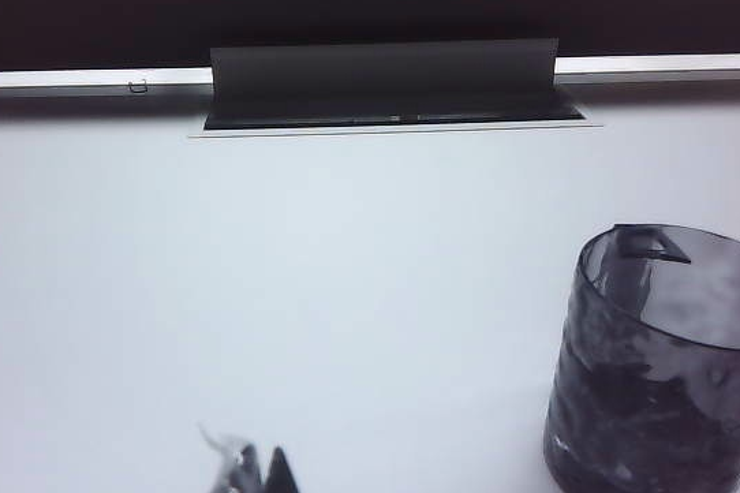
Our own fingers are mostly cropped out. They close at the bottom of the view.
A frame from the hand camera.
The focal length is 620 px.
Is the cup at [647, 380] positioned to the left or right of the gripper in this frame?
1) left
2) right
2

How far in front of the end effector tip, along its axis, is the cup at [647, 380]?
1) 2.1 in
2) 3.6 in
2

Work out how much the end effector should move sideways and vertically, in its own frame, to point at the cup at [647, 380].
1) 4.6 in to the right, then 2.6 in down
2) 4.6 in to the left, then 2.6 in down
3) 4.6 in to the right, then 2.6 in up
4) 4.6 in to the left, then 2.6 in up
1

